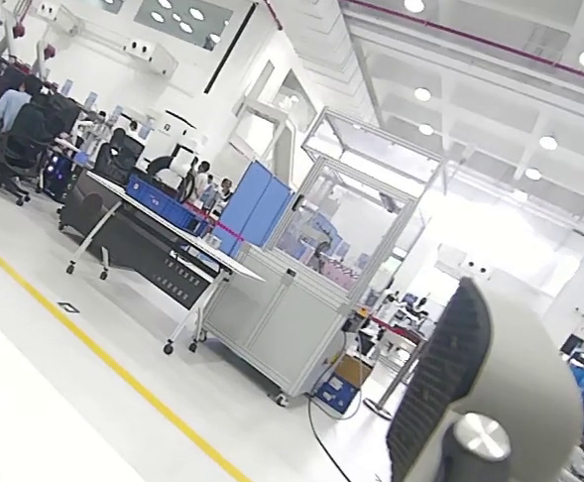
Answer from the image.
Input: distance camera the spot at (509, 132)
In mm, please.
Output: 6712 mm
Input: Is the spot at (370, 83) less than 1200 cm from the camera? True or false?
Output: true
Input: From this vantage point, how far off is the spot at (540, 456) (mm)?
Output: 86 mm
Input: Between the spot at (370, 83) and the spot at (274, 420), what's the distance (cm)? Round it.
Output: 558 cm
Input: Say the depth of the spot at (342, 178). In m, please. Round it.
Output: 3.88 m
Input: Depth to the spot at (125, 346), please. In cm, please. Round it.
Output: 276 cm
